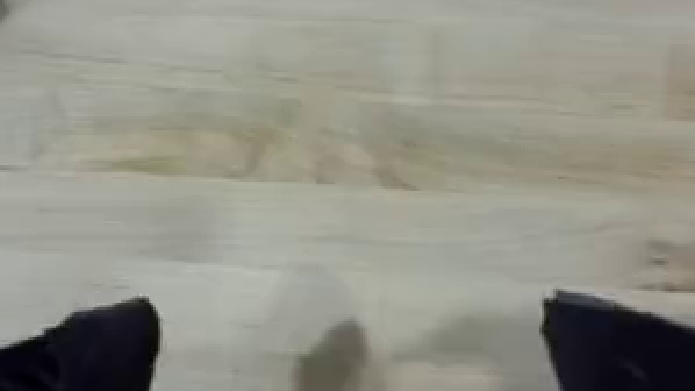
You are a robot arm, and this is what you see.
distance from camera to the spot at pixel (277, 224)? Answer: 44.6 centimetres.
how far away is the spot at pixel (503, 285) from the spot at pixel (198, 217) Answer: 16.3 centimetres.
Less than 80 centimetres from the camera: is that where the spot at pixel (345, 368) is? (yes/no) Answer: Yes.
